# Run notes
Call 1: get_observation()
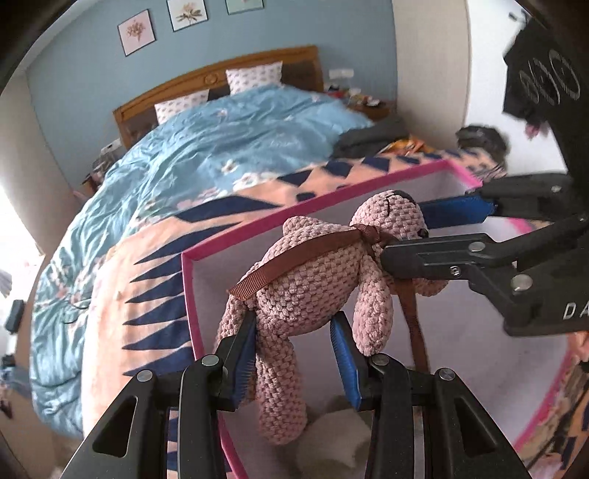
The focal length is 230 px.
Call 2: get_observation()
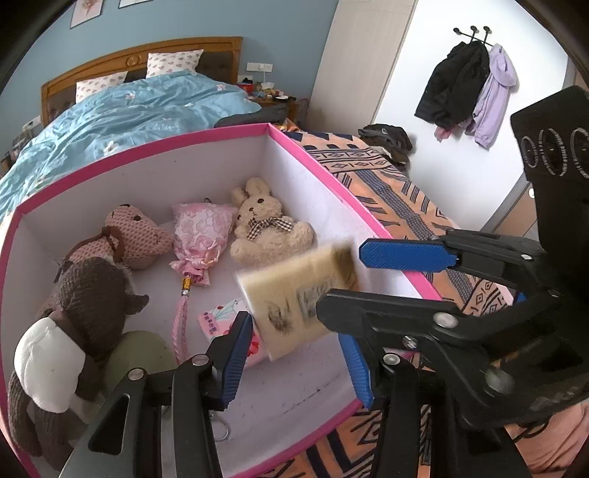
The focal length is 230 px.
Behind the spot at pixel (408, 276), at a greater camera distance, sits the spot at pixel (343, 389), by 0.034 m.
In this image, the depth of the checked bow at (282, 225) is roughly 0.215 m.
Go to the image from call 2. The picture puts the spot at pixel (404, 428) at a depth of 0.044 m.
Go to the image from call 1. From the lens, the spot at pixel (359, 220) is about 0.110 m away.
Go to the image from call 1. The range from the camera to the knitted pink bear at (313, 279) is 0.097 m.
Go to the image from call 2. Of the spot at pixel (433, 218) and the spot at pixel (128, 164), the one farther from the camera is the spot at pixel (433, 218).
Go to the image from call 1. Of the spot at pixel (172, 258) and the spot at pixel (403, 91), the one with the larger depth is the spot at pixel (403, 91).
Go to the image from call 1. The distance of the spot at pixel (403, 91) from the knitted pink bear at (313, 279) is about 2.404 m.
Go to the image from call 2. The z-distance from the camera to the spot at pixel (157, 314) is 0.163 m.
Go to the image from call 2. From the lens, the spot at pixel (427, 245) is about 0.112 m away.
